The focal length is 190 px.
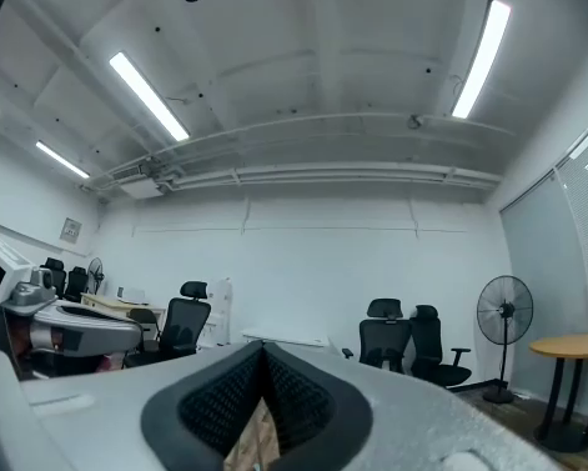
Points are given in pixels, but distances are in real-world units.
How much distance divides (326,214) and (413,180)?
117.2 centimetres

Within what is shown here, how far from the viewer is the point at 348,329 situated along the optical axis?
196.0 cm

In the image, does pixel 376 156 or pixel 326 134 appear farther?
pixel 376 156

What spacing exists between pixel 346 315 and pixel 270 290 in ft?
3.097

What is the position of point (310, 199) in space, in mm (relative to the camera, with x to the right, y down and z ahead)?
(228, -501, 2626)

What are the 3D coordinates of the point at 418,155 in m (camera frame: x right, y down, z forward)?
(1.822, -1.165, 2.482)

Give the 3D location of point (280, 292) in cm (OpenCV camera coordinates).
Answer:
(-15.6, 69.3, 220.6)

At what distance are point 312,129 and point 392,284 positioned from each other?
231.0 centimetres

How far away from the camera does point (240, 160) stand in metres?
2.903

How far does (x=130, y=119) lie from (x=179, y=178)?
3.604 ft

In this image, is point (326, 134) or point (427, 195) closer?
point (326, 134)

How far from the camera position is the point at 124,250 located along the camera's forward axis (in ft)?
9.188

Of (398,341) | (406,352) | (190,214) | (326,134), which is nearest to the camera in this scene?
(398,341)

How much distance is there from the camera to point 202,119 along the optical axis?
2.337 m

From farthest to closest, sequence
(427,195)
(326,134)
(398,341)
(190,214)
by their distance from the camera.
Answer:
(190,214)
(427,195)
(326,134)
(398,341)

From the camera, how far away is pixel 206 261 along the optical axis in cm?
247.6

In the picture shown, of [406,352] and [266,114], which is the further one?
[266,114]

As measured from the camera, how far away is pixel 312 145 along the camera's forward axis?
110.49 inches

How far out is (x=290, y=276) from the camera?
226.6 cm

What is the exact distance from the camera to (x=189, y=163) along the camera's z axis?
2.761m

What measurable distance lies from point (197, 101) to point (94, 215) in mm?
3914

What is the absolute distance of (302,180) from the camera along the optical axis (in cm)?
236.0

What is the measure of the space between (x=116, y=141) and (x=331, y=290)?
4.068 meters
